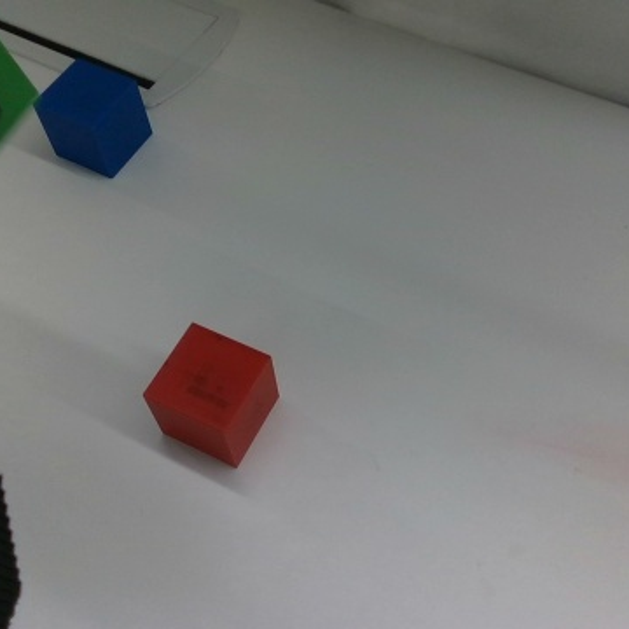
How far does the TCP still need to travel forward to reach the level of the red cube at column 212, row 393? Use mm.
259 millimeters.
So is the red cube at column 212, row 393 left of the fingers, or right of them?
Left.
